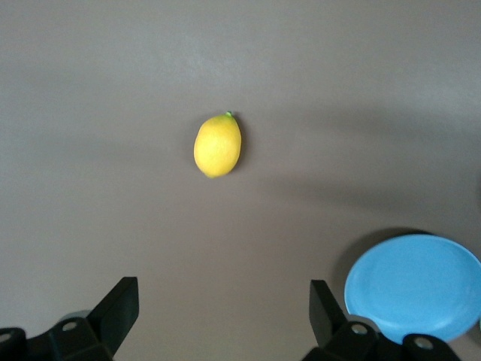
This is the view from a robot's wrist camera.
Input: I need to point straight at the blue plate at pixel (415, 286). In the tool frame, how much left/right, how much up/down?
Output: To line the gripper up with the blue plate at pixel (415, 286) in its own frame, it should move 275 mm to the right and 119 mm down.
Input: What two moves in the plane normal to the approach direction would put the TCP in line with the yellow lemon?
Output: Shift 23 mm to the left and 92 mm up.
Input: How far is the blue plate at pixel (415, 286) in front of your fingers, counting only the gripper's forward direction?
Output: 271 mm forward.
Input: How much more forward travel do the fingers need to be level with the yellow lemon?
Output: I'd say 222 mm.
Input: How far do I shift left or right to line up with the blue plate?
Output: My estimate is 275 mm to the right.
